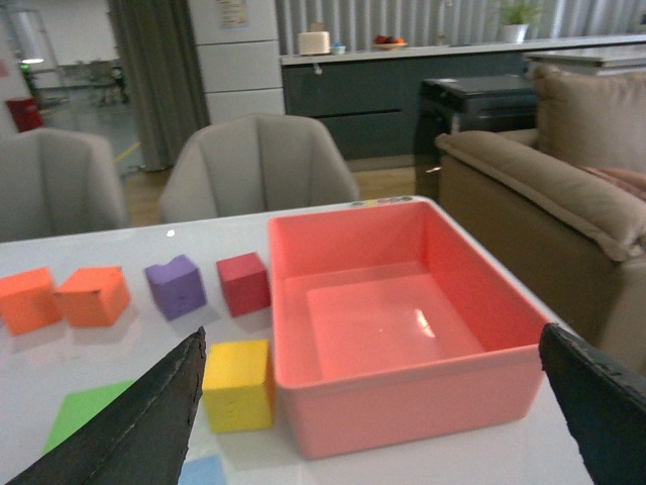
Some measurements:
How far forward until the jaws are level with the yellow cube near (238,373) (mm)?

Looks like 191 mm.

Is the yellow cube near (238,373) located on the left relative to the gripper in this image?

Yes

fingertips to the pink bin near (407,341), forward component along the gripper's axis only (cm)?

29.4 cm forward.

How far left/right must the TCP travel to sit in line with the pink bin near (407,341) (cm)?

9.4 cm right or so.

